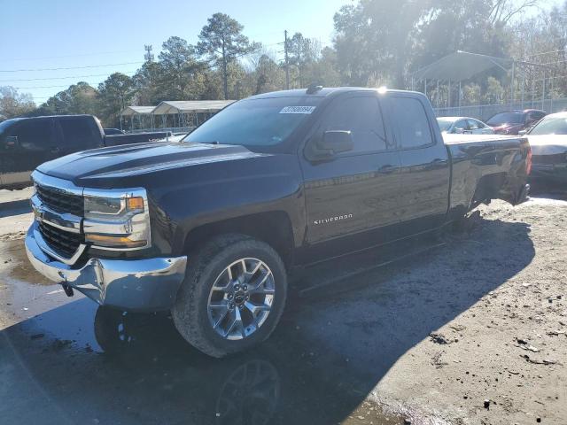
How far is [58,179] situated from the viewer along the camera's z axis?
3.41m

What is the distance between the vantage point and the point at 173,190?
3.09 meters

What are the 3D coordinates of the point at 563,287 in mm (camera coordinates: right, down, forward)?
(2840, 758, 4660)

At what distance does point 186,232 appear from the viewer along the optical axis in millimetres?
3121

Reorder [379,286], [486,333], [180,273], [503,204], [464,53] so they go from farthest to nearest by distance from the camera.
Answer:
[464,53] > [503,204] > [379,286] > [486,333] > [180,273]

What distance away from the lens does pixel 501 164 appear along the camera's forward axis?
6402 millimetres

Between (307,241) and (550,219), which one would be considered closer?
(307,241)

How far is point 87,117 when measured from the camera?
1185 centimetres

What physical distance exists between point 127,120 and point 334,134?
60.7 metres

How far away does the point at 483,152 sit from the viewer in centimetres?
595

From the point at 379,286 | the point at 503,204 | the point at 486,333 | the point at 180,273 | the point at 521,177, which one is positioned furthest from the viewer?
the point at 503,204

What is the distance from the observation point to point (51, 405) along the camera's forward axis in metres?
2.97

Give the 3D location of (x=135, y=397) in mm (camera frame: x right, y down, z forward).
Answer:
(-970, 1221, 3027)

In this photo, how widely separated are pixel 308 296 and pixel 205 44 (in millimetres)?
61917

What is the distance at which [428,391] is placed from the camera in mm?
3027

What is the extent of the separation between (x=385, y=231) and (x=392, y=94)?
1493mm

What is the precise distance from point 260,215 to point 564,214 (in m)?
6.36

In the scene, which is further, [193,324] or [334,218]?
[334,218]

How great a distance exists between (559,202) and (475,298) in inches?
217

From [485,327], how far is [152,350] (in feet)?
9.03

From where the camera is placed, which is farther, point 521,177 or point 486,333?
point 521,177

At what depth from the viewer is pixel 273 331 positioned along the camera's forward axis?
3.89 meters

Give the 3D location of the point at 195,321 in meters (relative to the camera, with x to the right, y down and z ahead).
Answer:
(-0.62, 0.76, 3.21)
